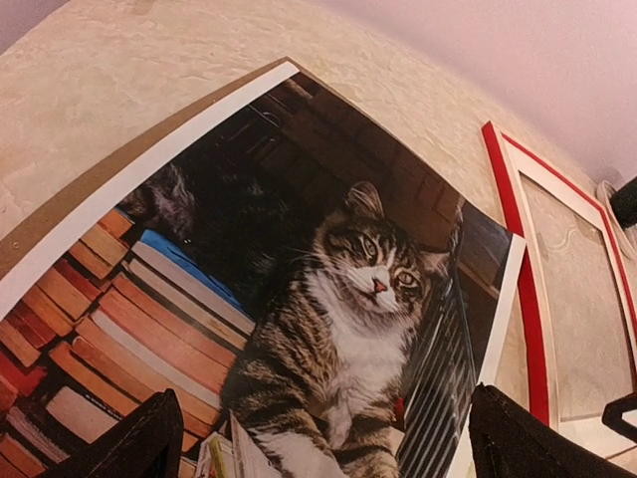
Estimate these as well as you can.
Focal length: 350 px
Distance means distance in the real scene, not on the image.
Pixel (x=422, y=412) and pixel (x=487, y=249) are 17 centimeters apart.
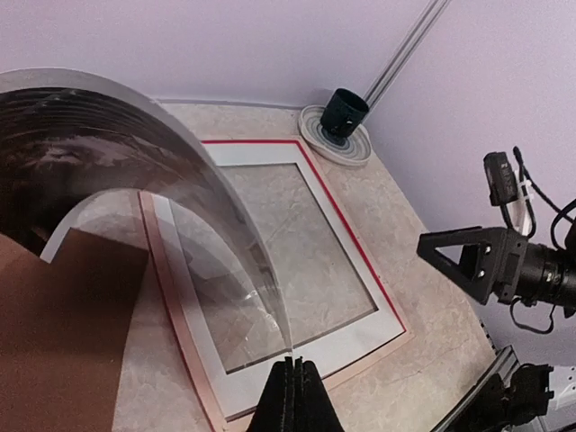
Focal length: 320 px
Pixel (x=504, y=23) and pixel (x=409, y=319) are 65 centimeters apart.
